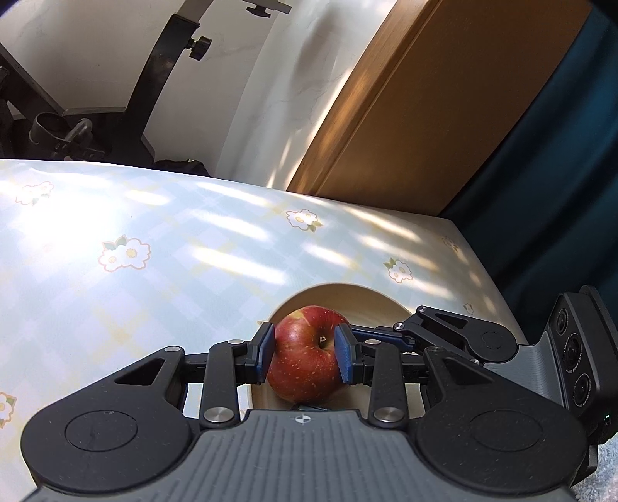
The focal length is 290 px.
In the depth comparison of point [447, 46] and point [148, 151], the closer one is point [447, 46].
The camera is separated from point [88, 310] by 0.166 meters.
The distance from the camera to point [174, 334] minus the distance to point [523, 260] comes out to -0.298 meters.
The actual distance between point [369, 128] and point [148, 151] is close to 0.545 meters.
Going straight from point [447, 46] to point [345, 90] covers 0.158 meters.
